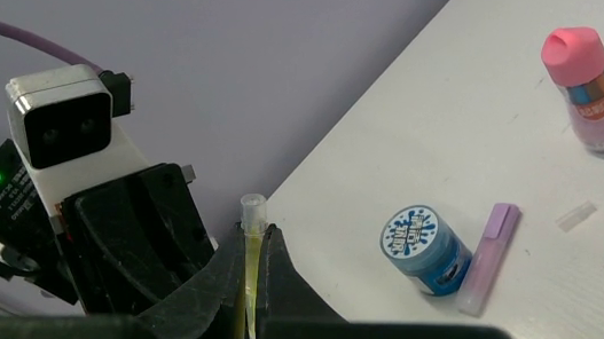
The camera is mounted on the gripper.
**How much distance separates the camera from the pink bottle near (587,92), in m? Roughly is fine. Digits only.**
0.37

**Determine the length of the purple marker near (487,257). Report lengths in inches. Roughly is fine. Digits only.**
5

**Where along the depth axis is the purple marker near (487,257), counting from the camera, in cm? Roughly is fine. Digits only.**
42

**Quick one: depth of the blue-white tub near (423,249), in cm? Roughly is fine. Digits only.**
40

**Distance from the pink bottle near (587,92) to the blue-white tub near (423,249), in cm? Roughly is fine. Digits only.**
19

